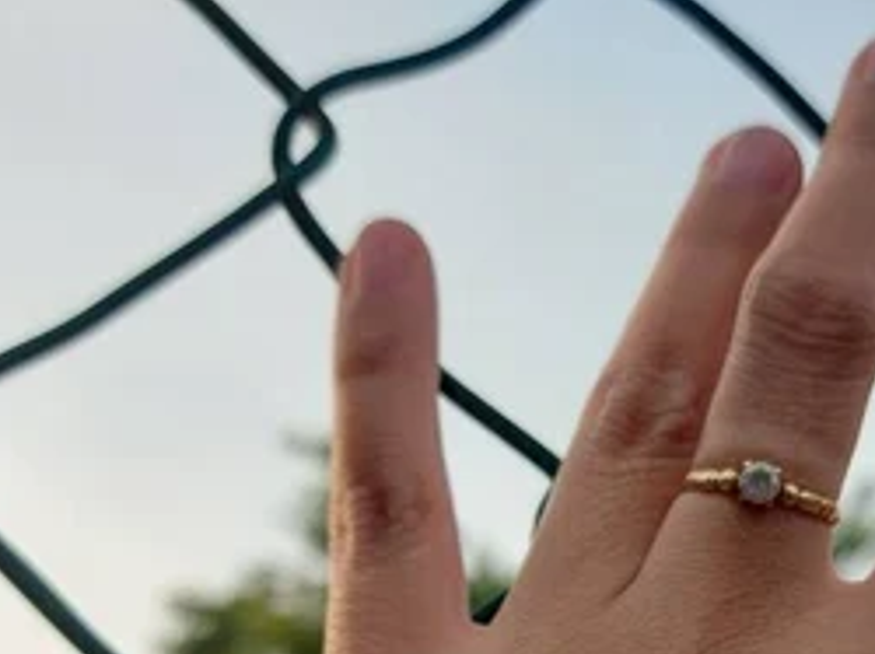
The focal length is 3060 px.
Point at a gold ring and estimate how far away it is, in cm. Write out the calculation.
Location: (764, 491)
Edge pixels: (691, 473), (841, 512)
Size in the image = √((841 − 691)² + (512 − 473)²) = 155 px
Real size ≈ 1.9 cm
Distance = focal length × real size ÷ size in the image = 3060 × 1.9 ÷ 155 = 37.5 cm
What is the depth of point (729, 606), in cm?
37.1
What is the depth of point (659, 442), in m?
0.390
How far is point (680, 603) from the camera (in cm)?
37.3
